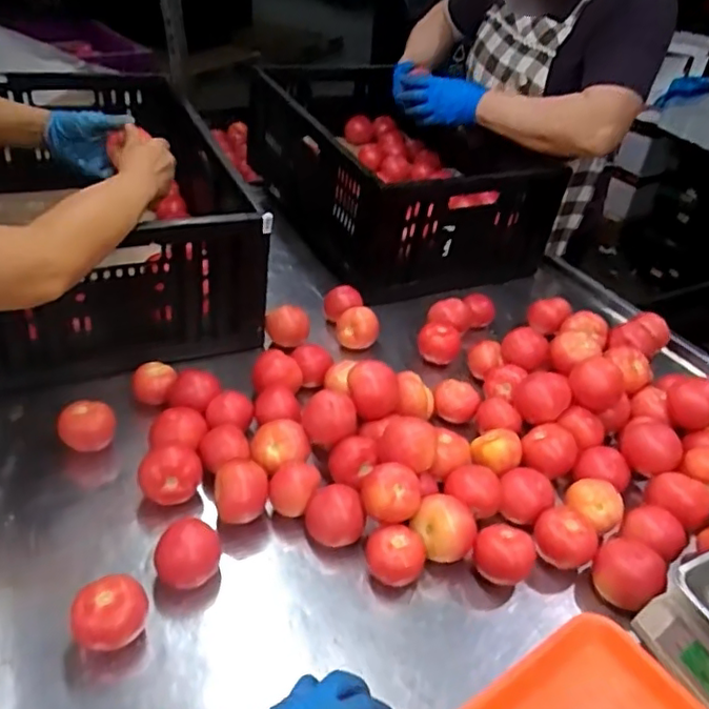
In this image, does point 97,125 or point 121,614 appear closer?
point 121,614

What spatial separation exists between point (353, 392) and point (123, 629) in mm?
356

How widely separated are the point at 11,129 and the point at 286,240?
534mm

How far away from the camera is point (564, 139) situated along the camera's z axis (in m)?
1.095

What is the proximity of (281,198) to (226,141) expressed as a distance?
2.563 feet

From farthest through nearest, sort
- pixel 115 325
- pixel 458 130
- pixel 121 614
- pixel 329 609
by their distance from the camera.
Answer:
pixel 458 130, pixel 115 325, pixel 329 609, pixel 121 614

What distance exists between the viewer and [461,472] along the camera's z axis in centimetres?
73.5

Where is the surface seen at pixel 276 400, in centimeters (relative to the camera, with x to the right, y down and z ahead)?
(-9.9, 5.8, 80.4)

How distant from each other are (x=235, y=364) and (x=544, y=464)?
46.5cm

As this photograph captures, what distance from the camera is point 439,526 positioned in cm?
66.8

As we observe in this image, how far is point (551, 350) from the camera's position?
35.44 inches

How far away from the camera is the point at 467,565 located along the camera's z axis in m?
0.693

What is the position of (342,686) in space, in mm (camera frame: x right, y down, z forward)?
(-9, 260, 500)

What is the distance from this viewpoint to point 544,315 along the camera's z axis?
3.410 feet

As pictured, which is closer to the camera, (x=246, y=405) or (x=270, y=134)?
(x=246, y=405)

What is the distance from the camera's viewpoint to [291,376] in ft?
2.771

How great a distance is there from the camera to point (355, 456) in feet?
2.414

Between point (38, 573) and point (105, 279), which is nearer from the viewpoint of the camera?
point (38, 573)

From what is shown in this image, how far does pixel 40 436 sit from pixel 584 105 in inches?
39.04

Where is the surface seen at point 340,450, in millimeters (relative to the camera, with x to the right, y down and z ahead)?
(-16, 111, 739)

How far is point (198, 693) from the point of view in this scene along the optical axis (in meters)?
0.553

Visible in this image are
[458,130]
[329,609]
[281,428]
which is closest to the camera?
[329,609]

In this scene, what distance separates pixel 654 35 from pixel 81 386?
117.5cm
